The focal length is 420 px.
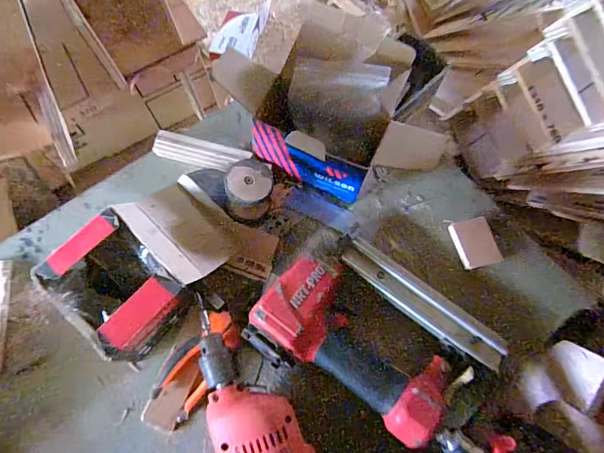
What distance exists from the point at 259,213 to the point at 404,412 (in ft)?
0.832

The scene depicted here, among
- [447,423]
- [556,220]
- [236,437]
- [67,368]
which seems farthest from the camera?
[556,220]

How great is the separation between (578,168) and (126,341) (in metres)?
0.471

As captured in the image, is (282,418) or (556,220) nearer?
(282,418)

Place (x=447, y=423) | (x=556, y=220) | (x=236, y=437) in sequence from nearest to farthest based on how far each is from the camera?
(x=236, y=437), (x=447, y=423), (x=556, y=220)

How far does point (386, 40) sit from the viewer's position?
1.428 feet

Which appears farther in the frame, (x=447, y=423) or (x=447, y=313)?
(x=447, y=313)

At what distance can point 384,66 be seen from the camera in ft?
1.407

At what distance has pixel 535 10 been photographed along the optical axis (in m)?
0.567

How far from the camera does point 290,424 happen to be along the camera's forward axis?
0.375m

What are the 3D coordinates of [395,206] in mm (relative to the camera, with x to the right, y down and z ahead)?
(111, -24, 506)

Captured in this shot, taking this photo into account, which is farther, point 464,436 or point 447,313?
point 447,313

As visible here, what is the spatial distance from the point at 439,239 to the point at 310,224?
15.3 cm

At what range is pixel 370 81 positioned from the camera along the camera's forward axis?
17.00 inches

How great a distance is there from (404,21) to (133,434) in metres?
0.716

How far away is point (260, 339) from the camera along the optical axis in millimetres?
397

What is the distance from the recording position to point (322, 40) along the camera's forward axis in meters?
0.458

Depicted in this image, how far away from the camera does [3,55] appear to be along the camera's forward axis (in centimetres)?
42.8

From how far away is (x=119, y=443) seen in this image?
41.0 cm

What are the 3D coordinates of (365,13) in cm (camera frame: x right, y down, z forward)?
(13.9, -46.9, 90.8)

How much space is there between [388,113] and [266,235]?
0.190 metres

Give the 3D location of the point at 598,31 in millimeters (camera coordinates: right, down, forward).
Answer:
(241, -160, 342)

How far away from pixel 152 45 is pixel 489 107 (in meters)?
0.414
